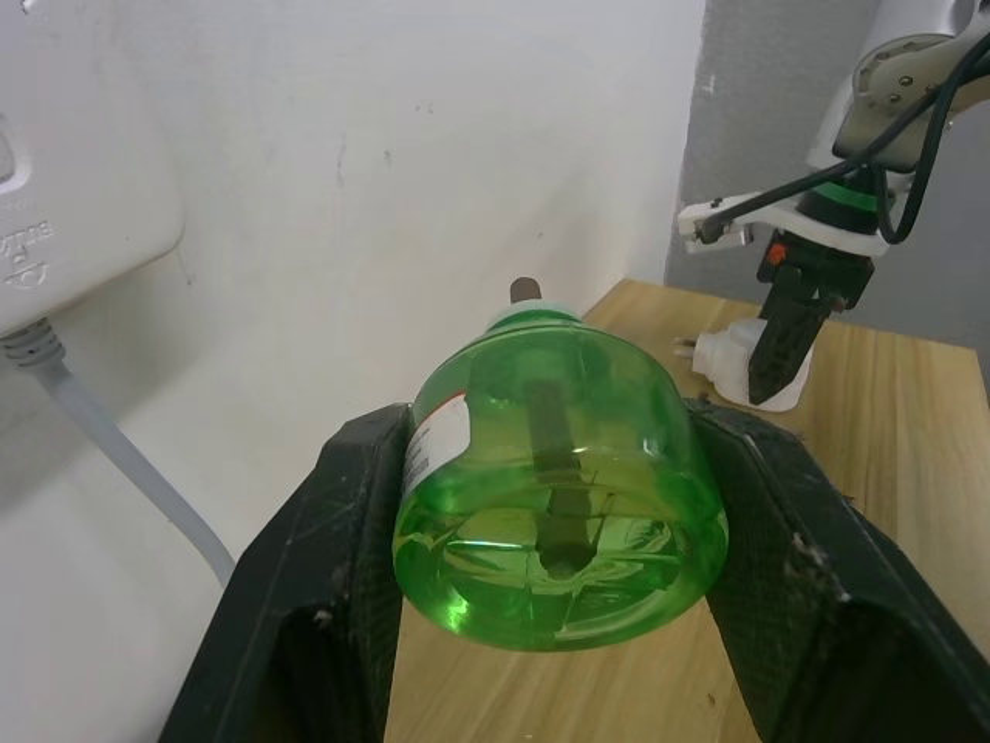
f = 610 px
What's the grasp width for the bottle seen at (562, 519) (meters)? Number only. 0.039
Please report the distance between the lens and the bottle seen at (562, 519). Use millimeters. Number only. 75
